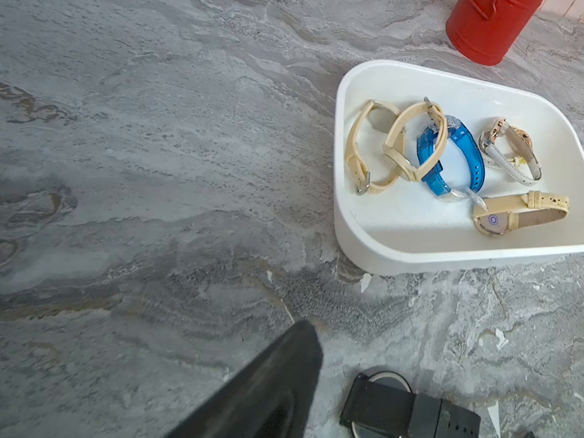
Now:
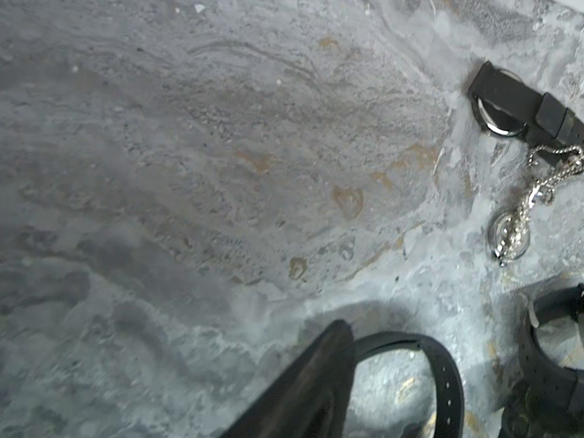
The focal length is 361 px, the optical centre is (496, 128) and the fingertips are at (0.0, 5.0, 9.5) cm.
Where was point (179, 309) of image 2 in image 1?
out of view
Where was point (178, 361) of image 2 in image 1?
out of view
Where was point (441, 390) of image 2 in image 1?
out of view
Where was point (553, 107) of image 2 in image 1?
[427, 405]
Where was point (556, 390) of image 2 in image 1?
out of view
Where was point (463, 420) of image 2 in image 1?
out of view
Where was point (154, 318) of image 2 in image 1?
out of view
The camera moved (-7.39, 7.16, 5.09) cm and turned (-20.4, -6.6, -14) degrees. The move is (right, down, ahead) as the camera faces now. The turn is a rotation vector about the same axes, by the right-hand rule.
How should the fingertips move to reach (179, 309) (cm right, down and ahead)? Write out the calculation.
In image 1: out of view, so can't triangulate
Depth: about 13.7 cm
Right of the camera: about -12.1 cm
Down from the camera: about 6.4 cm
From the fingertips = (right, down, depth) - fingertips = (-12.1, 6.4, 13.7) - (0.0, 5.0, 9.5) = (-12.1, 1.4, 4.2) cm
If I closed now, would that point be between the fingertips? no
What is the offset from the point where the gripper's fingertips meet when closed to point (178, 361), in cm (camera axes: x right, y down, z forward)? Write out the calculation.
In image 1: out of view, so can't triangulate
Depth: about 13.5 cm
Right of the camera: about -12.0 cm
Down from the camera: about 8.2 cm
From the fingertips = (right, down, depth) - fingertips = (-12.0, 8.2, 13.5) - (0.0, 5.0, 9.5) = (-12.0, 3.2, 4.0) cm
If I closed now, would that point be between the fingertips? no
